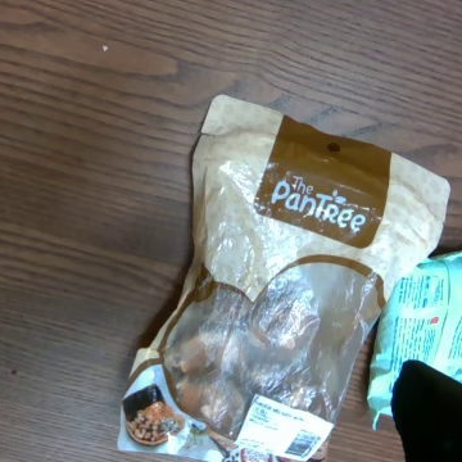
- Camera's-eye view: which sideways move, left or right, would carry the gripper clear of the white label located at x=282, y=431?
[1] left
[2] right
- 1
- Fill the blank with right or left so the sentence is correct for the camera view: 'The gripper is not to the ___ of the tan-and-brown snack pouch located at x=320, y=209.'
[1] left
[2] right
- 2
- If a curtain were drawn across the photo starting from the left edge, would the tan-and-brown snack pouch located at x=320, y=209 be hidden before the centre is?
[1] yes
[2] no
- 2
